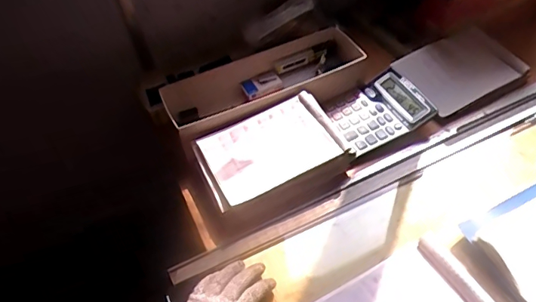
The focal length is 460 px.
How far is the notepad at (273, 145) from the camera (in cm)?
71.1
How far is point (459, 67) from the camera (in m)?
0.818
